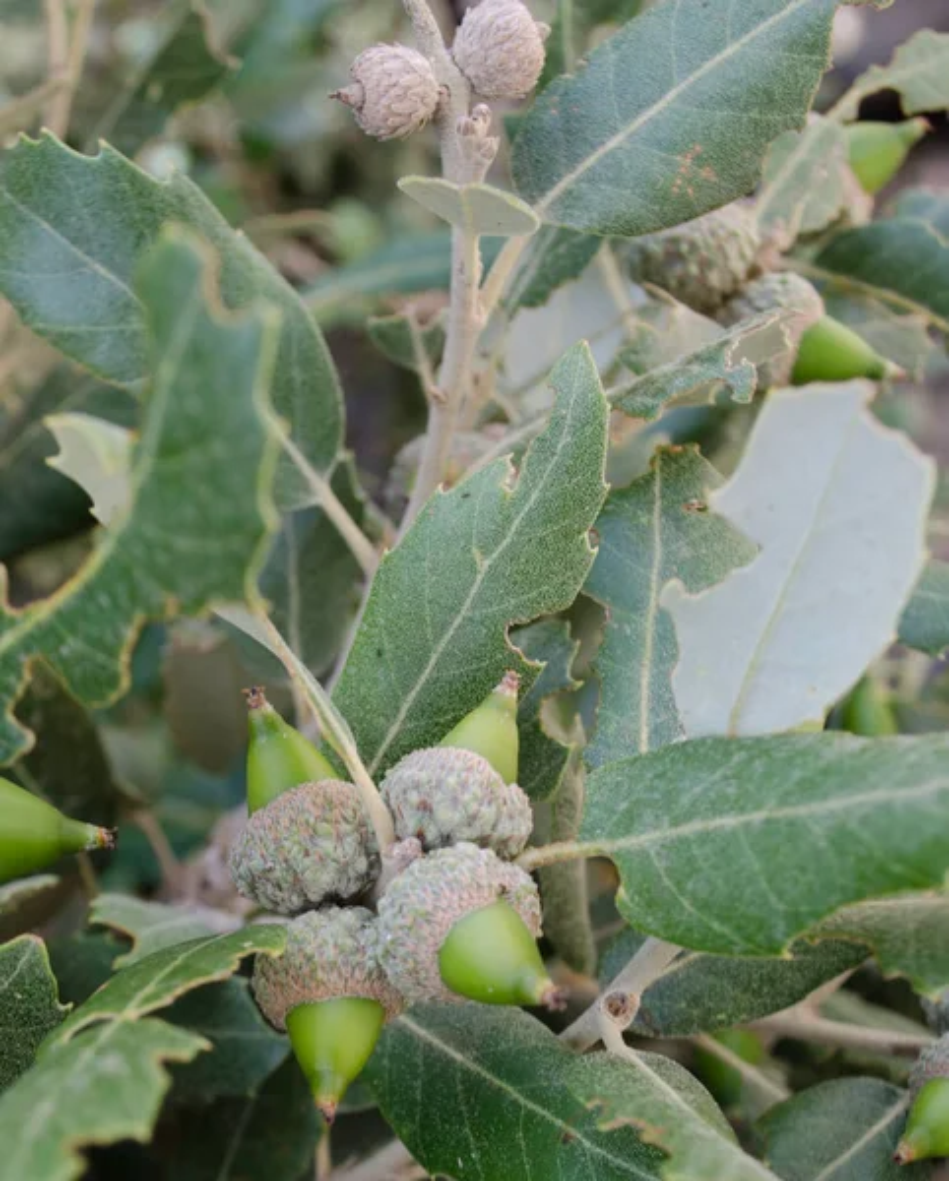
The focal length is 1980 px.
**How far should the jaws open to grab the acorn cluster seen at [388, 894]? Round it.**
3 cm

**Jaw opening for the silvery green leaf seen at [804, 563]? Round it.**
2 cm

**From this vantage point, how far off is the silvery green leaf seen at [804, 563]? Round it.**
21 cm

